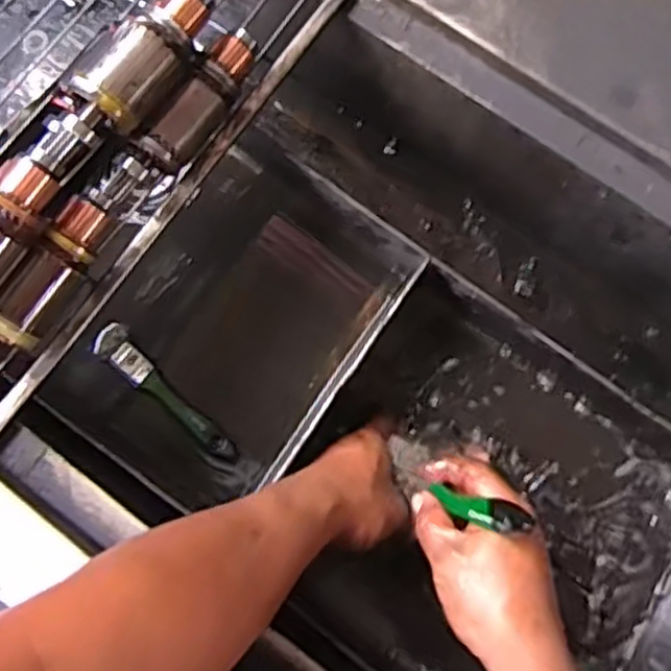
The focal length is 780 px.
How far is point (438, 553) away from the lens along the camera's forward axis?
0.57 meters

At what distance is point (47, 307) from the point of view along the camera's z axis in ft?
1.67

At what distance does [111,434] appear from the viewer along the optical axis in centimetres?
89.3

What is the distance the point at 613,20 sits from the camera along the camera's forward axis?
56.1 centimetres

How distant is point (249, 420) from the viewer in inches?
31.57

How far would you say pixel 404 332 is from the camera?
0.73 metres

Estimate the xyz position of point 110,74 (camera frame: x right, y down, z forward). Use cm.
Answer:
(-14.4, -16.7, 46.5)

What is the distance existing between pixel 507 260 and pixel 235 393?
0.977 feet

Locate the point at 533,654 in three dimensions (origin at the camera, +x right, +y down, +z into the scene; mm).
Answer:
(117, 180, 522)

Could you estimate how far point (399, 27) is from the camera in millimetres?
582

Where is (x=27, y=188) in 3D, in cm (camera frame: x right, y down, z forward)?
(-19.0, -9.2, 46.2)

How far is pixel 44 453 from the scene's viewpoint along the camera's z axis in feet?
1.77

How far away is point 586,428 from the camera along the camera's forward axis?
73.4 cm

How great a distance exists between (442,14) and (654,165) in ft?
0.63
